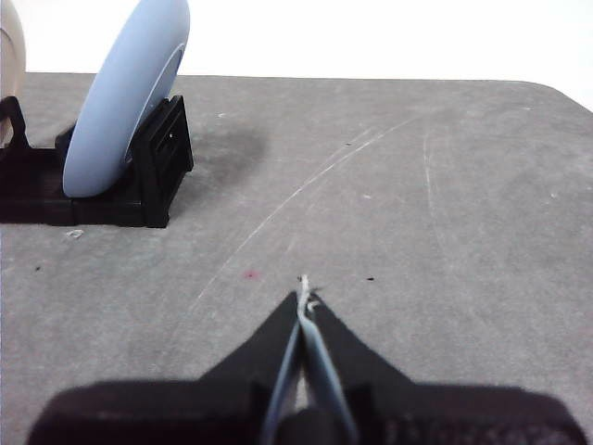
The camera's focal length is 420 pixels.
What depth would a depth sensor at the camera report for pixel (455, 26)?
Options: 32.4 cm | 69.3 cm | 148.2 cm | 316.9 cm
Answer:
69.3 cm
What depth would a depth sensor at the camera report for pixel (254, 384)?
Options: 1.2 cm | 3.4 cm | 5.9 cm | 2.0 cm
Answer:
5.9 cm
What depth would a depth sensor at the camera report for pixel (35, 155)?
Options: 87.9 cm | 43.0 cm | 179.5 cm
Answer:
43.0 cm
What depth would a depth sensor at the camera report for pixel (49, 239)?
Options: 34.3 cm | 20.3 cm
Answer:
34.3 cm
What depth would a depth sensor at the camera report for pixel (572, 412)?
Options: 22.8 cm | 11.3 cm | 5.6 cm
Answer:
22.8 cm
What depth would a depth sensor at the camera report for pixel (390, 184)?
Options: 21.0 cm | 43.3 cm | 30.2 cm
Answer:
43.3 cm
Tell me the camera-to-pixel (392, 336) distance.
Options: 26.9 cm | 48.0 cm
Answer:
26.9 cm
